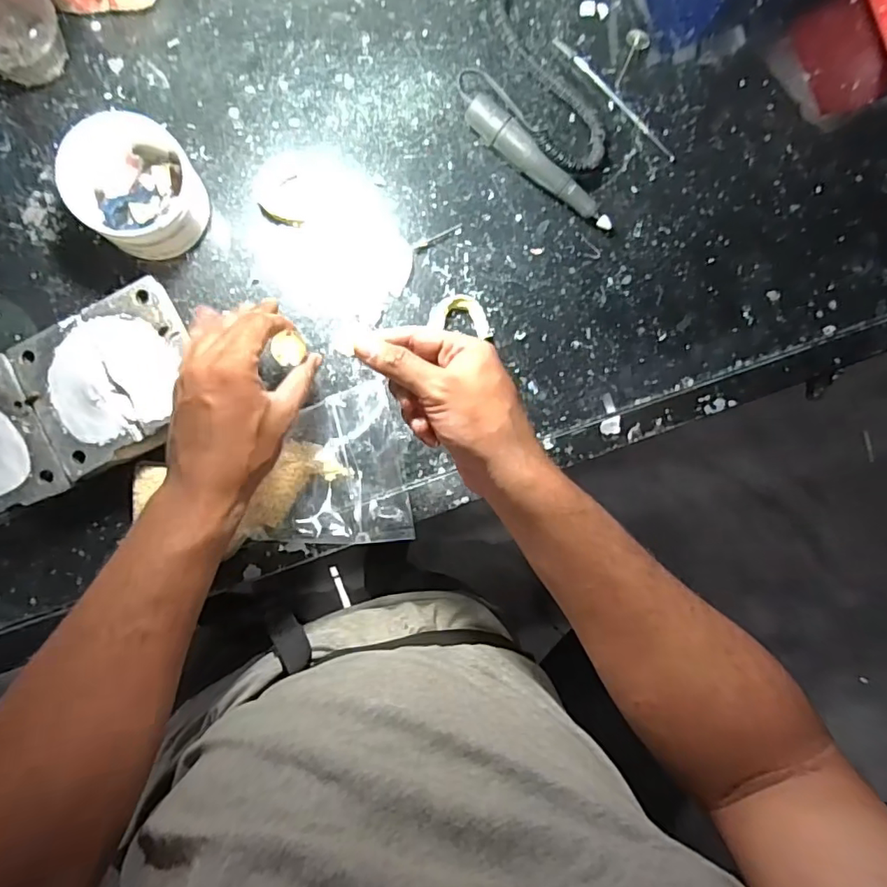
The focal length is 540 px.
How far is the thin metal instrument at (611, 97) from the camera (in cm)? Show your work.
Opposite edges: (555, 38), (674, 158)
True size: about 16.4 cm
Size in the image = sqrt((674 - 555)^2 + (158 - 38)^2) = 169 px
Distance = focal length * true size / size in the image = 540 * 16.4 / 169 = 52.4 cm
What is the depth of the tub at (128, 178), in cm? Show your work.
Opposite edges: (56, 187), (206, 188)
True size: about 12.2 cm
Size in the image = sqrt((206 - 56)^2 + (188 - 187)^2) = 150 px
Distance = focal length * true size / size in the image = 540 * 12.2 / 150 = 43.9 cm
